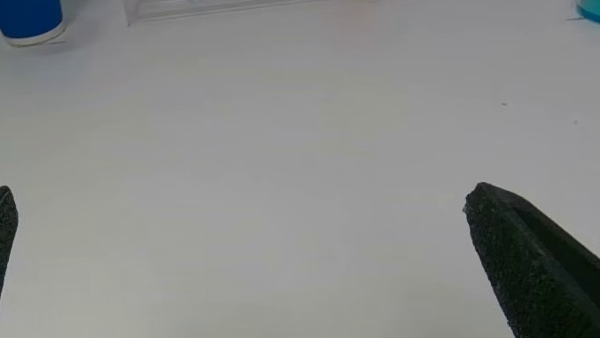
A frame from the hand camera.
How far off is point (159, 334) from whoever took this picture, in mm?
Approx. 249 millimeters.
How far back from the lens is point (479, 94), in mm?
Approx. 394 millimeters.
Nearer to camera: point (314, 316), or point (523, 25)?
Point (314, 316).
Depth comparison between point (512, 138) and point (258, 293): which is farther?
Point (512, 138).
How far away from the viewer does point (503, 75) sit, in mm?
Approx. 411 millimeters.
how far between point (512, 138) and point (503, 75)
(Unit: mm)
Approx. 70 millimeters.
